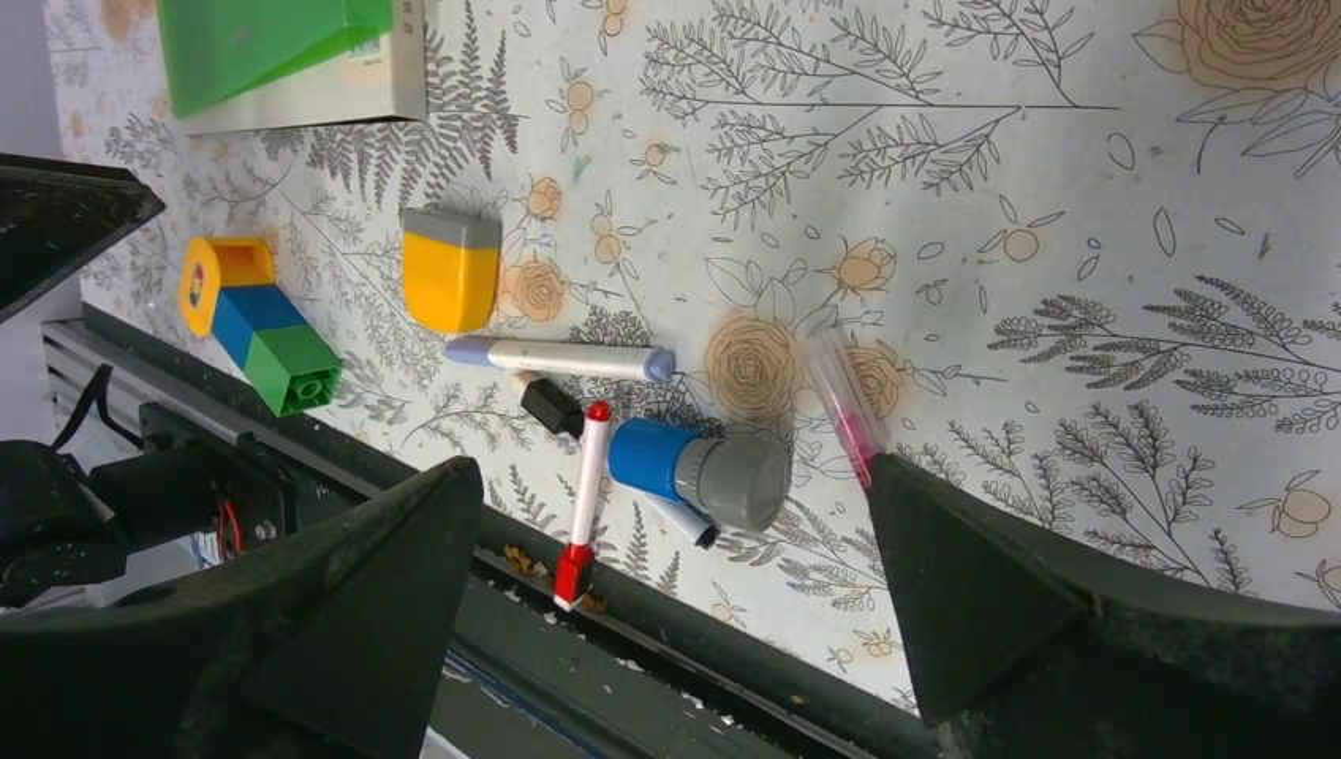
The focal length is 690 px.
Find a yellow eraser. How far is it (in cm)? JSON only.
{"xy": [449, 264], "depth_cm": 29.7}
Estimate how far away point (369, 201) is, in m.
0.350
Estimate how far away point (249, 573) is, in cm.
8.4
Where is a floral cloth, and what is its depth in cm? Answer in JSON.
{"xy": [1008, 185], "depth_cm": 19.9}
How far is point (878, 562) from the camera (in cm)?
24.3
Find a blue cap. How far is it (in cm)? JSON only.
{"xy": [467, 348], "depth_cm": 31.7}
